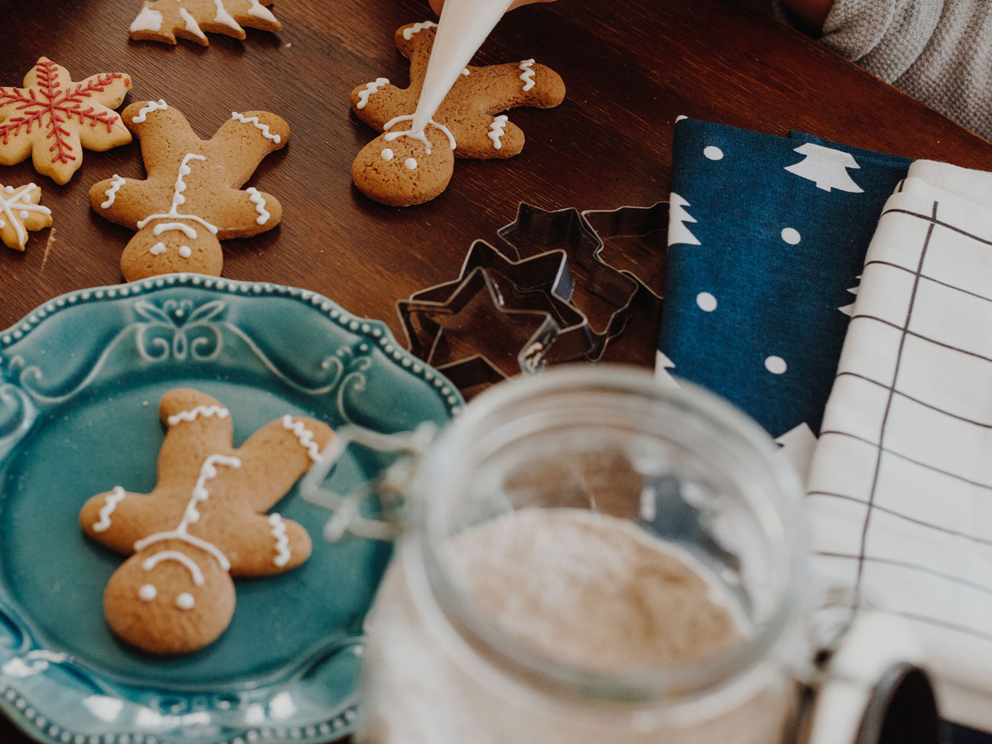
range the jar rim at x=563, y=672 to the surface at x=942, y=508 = 208 mm
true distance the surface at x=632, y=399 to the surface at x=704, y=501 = 37 mm
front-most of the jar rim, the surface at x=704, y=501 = the jar rim
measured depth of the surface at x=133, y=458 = 498 mm
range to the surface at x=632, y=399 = 387 mm
